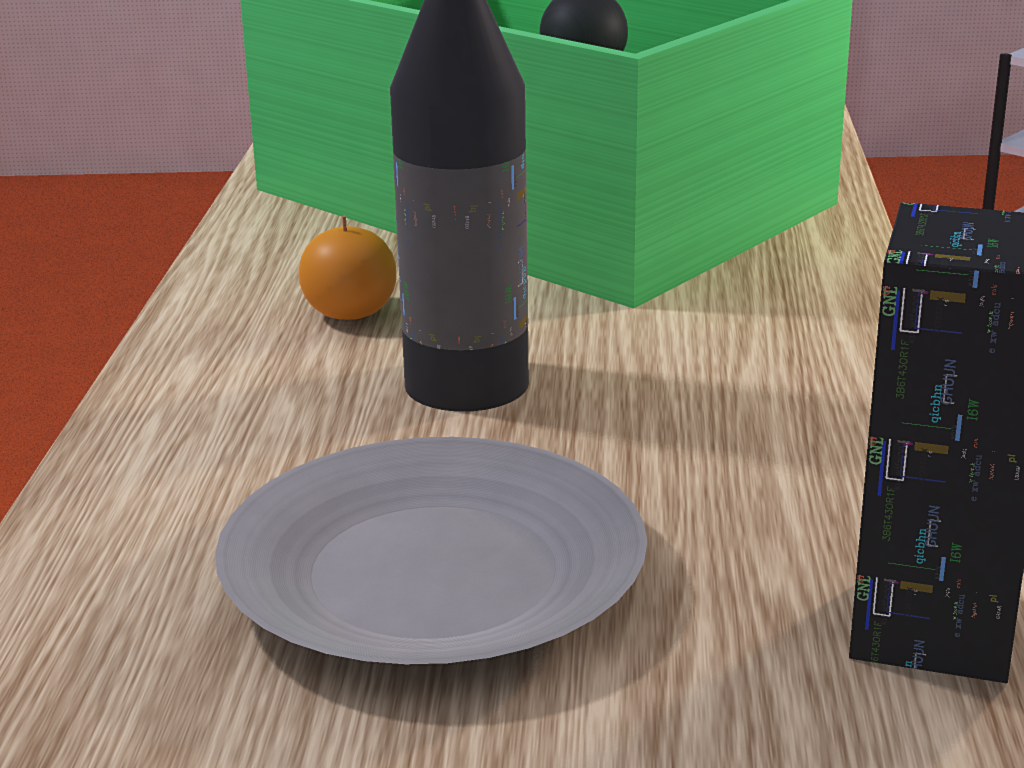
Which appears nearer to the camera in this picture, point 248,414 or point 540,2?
point 248,414

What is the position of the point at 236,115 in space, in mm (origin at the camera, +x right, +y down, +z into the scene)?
(-660, -643, 4000)

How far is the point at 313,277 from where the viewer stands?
3.542 feet

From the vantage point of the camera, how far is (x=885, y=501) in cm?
71.9

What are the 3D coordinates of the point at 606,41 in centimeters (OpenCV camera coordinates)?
(7.0, -25.3, 123.2)

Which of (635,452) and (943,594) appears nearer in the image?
(943,594)

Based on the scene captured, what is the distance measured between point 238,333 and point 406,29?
251 millimetres

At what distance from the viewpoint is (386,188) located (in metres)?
1.241

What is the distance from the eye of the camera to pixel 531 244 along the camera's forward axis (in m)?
1.161

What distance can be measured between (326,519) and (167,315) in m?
0.315

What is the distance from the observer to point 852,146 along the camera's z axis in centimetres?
141.9

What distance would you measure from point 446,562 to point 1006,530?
0.273 metres

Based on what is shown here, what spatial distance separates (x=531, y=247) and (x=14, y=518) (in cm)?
42.6

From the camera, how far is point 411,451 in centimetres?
90.3

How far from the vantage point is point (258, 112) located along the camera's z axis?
1.309 metres

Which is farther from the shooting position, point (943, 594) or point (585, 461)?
point (585, 461)

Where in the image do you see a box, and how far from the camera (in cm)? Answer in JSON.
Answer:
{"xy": [945, 448], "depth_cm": 70.0}

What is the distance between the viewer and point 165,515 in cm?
88.4
